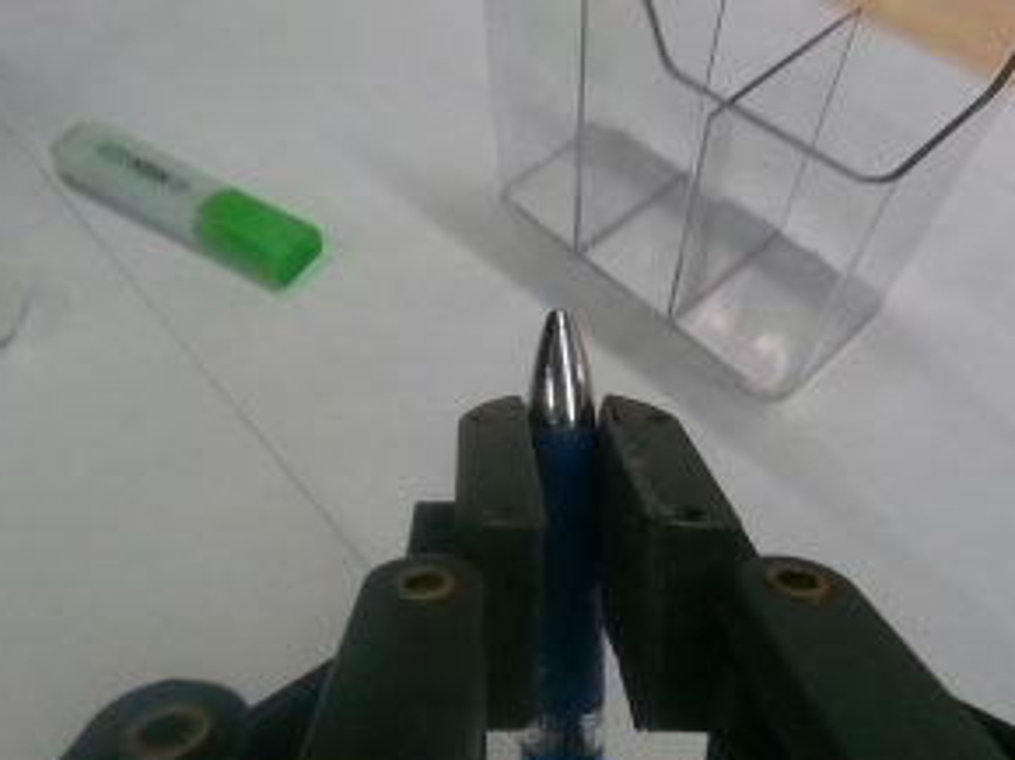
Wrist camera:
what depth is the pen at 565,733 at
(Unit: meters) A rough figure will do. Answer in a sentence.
It's roughly 0.10 m from the lens.
